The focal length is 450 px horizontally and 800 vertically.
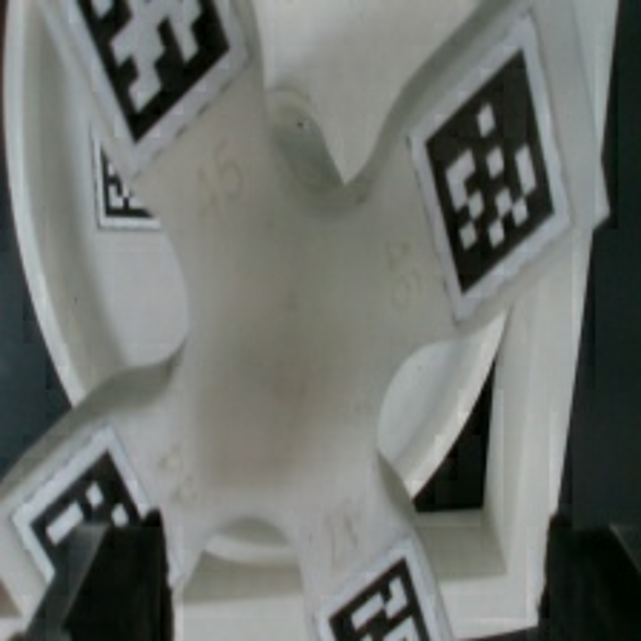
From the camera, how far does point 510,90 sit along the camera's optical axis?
0.260 ft

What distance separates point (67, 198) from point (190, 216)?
130 mm

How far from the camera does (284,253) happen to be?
81 mm

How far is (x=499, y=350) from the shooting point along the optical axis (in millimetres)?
209

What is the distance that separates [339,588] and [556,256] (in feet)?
0.190

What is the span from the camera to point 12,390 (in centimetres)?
20.7

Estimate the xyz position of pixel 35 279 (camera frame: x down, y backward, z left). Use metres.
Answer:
(-0.008, -0.179, 0.115)

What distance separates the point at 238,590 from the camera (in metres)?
0.208

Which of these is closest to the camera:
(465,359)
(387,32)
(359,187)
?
(359,187)

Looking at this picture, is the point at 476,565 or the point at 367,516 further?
the point at 476,565

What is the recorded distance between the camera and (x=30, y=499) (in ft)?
0.312

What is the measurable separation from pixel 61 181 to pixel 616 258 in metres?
0.242

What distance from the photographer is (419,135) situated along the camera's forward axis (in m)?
0.079

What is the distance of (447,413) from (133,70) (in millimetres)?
164

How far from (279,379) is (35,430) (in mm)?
181

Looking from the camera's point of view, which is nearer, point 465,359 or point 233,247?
point 233,247

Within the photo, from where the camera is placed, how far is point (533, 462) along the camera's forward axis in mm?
197

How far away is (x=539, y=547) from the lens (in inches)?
8.12

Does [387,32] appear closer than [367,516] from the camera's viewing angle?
No

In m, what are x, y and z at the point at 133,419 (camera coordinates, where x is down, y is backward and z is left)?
(0.012, -0.093, 0.040)

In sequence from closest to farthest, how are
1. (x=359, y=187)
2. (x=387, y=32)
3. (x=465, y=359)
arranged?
(x=359, y=187) → (x=387, y=32) → (x=465, y=359)

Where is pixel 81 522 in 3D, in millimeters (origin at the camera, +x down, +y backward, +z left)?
(25, -97, 52)

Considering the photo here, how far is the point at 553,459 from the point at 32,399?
23.4 centimetres
